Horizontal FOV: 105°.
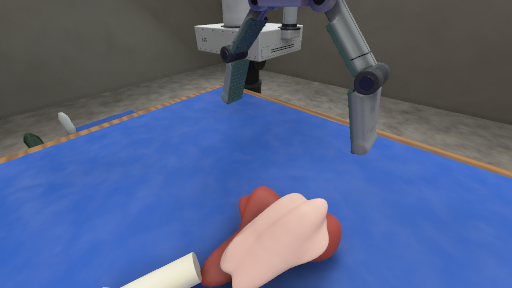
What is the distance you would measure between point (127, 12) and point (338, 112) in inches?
118.60

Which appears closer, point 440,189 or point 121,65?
point 440,189

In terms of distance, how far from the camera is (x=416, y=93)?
2327mm

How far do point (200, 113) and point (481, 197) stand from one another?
1.853 ft

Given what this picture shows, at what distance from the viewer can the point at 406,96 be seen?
2404 millimetres

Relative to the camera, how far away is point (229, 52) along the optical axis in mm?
190

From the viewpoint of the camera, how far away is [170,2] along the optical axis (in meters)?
2.979

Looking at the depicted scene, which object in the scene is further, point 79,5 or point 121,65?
point 121,65

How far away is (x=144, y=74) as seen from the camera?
121.16 inches

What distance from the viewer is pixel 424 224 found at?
0.857 feet

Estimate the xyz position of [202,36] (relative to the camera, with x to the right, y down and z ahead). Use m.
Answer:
(-0.236, -0.474, 0.874)

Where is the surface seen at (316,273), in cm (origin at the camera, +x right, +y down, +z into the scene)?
(6.6, 14.1, 21.5)

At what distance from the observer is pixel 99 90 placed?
2.725 metres

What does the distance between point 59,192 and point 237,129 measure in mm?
326

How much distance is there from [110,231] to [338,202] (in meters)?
0.314

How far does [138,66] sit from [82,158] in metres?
3.191

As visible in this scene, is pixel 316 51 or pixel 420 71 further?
pixel 316 51

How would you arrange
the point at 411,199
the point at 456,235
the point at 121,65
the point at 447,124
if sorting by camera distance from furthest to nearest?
the point at 121,65, the point at 447,124, the point at 411,199, the point at 456,235

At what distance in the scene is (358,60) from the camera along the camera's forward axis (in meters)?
0.126

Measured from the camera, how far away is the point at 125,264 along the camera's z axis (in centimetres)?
22.5

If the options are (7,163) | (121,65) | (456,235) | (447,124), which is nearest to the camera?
(456,235)

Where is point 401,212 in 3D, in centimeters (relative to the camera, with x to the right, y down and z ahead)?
(20.3, 9.6, 27.6)

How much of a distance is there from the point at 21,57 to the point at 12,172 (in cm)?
288.3
